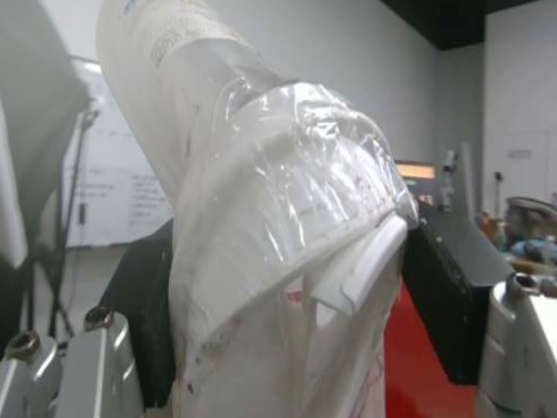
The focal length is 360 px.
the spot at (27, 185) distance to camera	93 centimetres.
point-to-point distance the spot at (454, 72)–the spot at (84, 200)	539 centimetres.
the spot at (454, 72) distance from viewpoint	558 centimetres.
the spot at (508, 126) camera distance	505 centimetres.
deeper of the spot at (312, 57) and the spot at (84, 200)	The spot at (312, 57).
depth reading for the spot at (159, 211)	253 centimetres.
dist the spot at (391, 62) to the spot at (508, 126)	174 centimetres.
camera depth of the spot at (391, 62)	499 centimetres.
